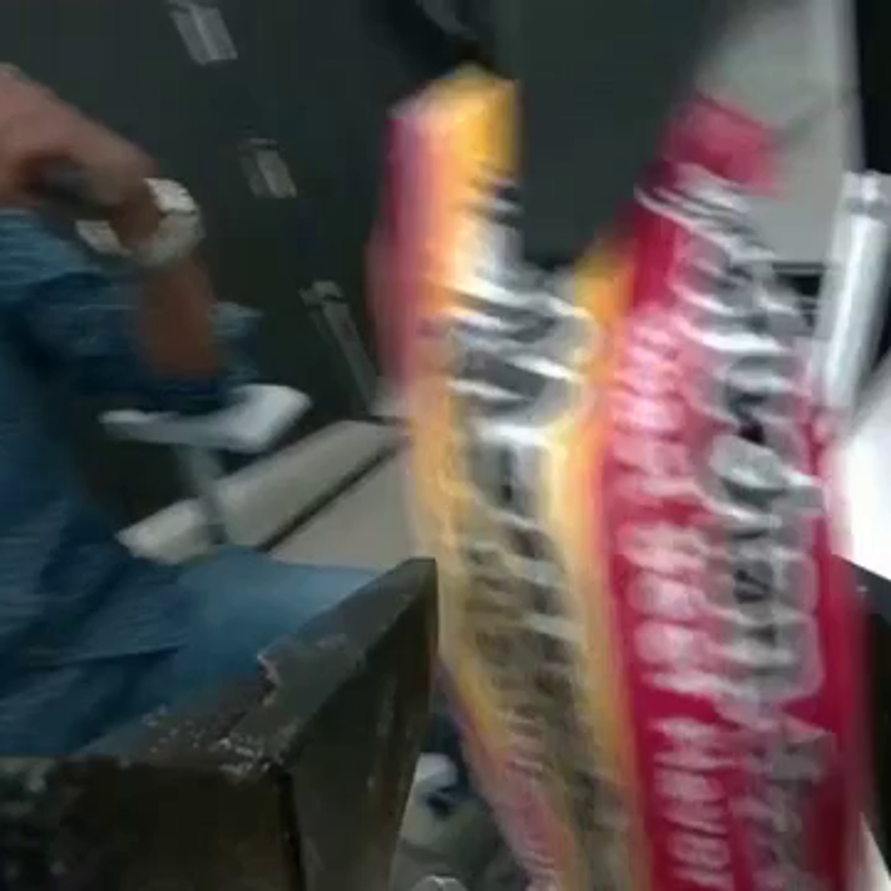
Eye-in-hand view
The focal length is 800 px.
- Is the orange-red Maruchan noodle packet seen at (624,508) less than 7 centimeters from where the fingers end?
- Yes.
